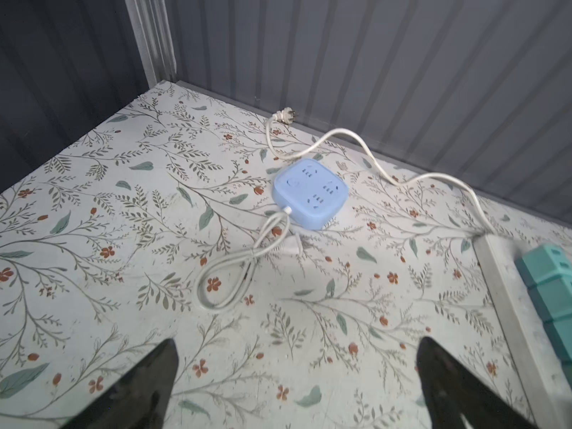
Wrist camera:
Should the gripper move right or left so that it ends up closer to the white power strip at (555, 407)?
right
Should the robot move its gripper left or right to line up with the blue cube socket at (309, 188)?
right
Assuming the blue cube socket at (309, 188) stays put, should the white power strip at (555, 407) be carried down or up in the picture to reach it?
up
